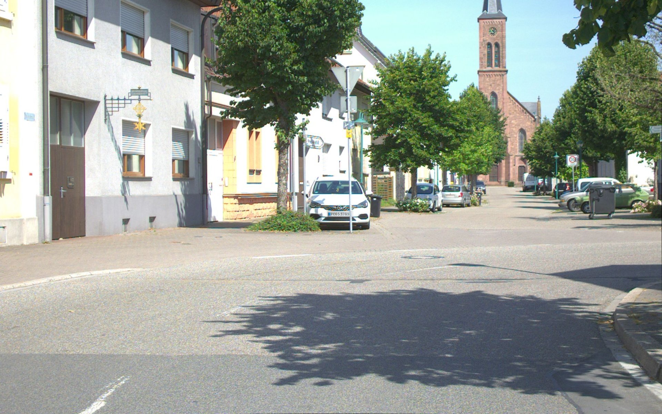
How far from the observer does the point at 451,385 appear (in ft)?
28.7

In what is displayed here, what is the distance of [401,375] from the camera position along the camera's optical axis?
909cm

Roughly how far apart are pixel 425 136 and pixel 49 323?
49.3 metres

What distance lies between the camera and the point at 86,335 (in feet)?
37.1

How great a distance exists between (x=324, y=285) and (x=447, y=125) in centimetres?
4482

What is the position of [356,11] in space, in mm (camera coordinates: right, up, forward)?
(718, 4909, 30479)

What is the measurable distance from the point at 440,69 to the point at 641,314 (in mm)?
49916

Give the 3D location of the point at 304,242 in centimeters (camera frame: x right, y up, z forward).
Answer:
(-53, -85, 2592)

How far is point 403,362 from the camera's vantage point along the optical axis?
9664 millimetres

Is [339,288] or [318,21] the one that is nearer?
[339,288]

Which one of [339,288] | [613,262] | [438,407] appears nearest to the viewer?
[438,407]

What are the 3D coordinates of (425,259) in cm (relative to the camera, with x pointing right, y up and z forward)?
(170, -100, 2075)

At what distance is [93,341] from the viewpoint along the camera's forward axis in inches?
432

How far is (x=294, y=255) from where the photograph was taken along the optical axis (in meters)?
21.9

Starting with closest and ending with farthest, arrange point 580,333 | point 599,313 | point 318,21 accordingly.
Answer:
1. point 580,333
2. point 599,313
3. point 318,21

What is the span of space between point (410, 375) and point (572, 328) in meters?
3.18

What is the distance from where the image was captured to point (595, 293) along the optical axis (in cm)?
1515

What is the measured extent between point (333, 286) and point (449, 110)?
4608 centimetres

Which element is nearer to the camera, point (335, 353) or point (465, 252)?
point (335, 353)

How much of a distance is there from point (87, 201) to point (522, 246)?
9969 millimetres

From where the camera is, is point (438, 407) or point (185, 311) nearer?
point (438, 407)

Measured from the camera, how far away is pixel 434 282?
16.9 m

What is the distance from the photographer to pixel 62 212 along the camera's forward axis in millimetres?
24849
